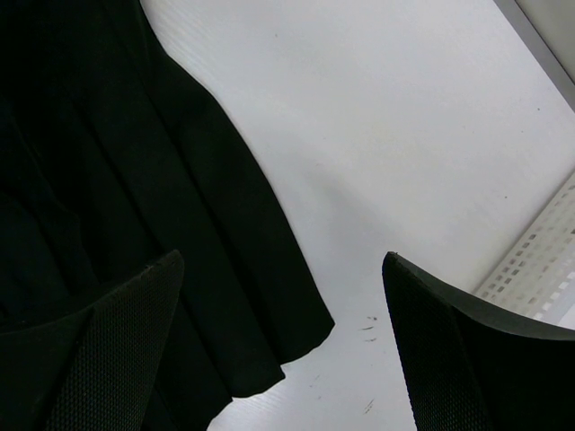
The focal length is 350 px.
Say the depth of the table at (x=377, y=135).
I'd say 12.0 in.

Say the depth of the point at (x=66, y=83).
I'd say 9.0 in.

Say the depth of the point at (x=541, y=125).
I'd say 13.6 in.

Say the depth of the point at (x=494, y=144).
I'd say 13.3 in.

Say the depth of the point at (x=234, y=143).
I'd say 10.6 in.

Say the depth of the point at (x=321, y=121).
I'd say 11.4 in.

